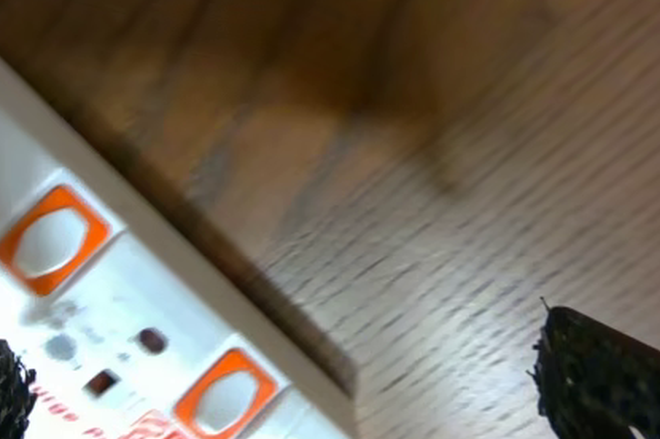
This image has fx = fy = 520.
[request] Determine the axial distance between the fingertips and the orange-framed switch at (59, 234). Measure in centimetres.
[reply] 2.3 centimetres
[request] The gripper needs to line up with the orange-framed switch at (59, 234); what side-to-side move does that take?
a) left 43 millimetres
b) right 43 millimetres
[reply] a)
